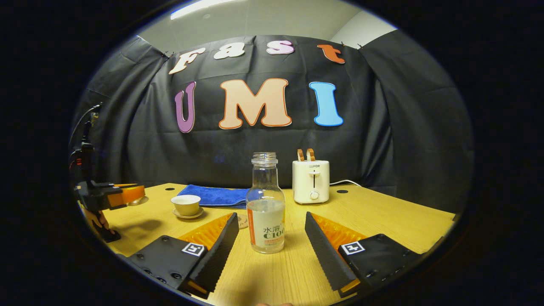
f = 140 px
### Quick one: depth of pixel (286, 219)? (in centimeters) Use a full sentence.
Seen from the camera, pixel (286, 219) lies at a depth of 34.4 centimeters.

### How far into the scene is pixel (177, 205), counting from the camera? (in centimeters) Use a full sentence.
The distance between the lens and pixel (177, 205) is 27.0 centimeters.

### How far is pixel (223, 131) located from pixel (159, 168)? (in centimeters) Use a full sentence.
The Euclidean distance from pixel (223, 131) to pixel (159, 168) measures 50.4 centimeters.

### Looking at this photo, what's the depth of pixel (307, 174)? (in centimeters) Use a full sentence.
From where the picture was taken, pixel (307, 174) is about 43.7 centimeters away.

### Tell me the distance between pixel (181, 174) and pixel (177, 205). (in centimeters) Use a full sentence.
The 3D distance between pixel (181, 174) and pixel (177, 205) comes to 47.9 centimeters.

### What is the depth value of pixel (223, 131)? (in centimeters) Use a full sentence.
The photo places pixel (223, 131) at a depth of 65.4 centimeters.

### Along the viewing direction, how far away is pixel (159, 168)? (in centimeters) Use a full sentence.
The estimated depth of pixel (159, 168) from the camera is 61.6 centimeters.

